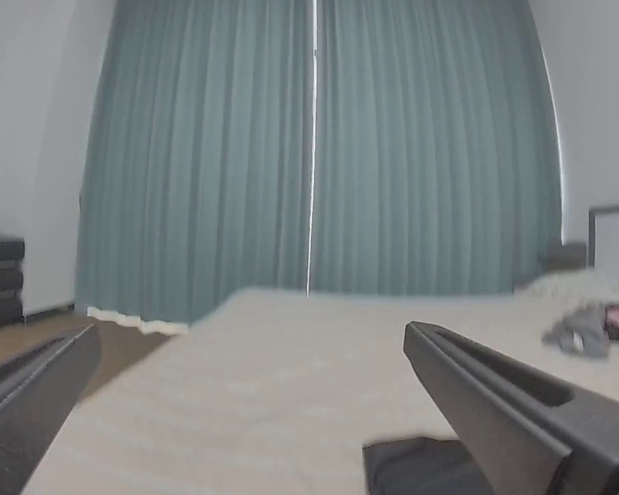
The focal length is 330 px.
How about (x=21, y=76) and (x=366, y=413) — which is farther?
(x=21, y=76)

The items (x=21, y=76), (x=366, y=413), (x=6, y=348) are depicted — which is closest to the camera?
(x=366, y=413)

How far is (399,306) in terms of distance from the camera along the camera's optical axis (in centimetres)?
156.3

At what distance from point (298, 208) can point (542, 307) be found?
4.562 ft

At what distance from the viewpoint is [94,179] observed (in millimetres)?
2034

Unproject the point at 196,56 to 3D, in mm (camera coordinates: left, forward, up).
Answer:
(777, 1982, 1323)

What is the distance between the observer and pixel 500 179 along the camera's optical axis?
2.003 meters

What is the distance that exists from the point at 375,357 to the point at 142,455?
0.643 m

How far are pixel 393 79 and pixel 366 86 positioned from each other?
7.48 inches

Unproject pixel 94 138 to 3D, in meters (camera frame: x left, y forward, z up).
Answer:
(1.569, 2.020, 0.746)

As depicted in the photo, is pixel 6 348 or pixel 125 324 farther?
pixel 125 324

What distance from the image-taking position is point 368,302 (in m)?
1.623

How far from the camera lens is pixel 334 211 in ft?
6.650

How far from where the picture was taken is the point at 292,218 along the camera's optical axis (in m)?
2.027

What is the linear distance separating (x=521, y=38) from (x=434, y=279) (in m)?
1.811

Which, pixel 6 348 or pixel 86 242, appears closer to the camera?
pixel 6 348

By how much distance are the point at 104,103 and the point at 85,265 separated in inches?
48.15

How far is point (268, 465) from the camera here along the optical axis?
438 mm

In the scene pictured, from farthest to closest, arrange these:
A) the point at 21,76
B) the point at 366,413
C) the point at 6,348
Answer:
1. the point at 21,76
2. the point at 6,348
3. the point at 366,413

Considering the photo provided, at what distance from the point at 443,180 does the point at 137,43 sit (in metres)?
2.412

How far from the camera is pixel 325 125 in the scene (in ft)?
6.513

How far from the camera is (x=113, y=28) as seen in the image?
6.483 ft

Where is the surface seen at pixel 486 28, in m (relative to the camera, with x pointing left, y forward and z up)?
(-1.324, 1.920, 1.452)
